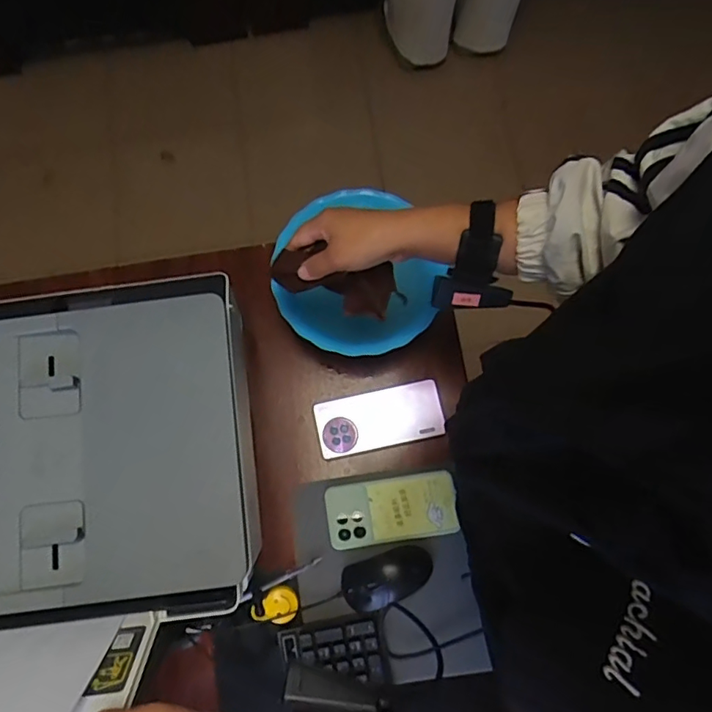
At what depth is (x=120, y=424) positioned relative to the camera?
0.540m

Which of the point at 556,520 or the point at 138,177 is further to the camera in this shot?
the point at 138,177

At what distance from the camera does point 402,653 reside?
64.1cm

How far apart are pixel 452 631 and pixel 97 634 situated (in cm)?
39.1

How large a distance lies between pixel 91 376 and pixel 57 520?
143 mm

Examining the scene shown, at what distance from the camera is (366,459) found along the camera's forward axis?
706mm

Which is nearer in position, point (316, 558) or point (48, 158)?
point (316, 558)

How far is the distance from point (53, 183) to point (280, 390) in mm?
1478

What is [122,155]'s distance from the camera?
1754 millimetres

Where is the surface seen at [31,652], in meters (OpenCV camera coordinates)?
(-0.307, 0.280, 0.496)

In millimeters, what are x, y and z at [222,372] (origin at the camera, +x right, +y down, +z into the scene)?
(-134, 17, 545)

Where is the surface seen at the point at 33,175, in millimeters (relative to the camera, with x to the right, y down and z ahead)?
(-1036, -578, 1745)

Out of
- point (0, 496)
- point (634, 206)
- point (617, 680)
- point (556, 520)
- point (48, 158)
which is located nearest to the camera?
point (617, 680)

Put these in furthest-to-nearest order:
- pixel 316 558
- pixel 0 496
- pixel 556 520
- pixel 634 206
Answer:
1. pixel 316 558
2. pixel 0 496
3. pixel 634 206
4. pixel 556 520

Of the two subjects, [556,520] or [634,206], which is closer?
[556,520]

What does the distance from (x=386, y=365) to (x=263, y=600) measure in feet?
1.104

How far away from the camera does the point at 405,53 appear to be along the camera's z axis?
6.267 ft

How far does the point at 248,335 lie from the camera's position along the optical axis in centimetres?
74.8

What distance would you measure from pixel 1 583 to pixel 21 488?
0.287 feet

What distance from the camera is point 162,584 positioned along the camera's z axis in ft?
1.649

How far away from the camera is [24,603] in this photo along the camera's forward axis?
1.617 ft

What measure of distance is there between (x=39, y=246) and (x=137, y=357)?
1626 mm

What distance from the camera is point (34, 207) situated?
1795 mm
